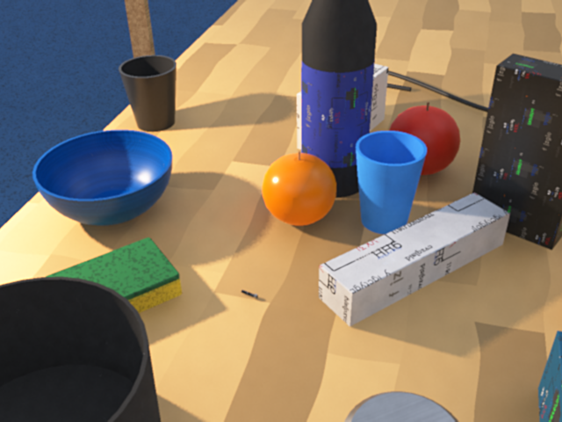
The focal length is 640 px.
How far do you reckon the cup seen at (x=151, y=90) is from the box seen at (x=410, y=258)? Around 16.5 in.
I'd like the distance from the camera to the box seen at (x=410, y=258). Around 22.5 in.
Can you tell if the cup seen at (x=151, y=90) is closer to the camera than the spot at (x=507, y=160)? No.
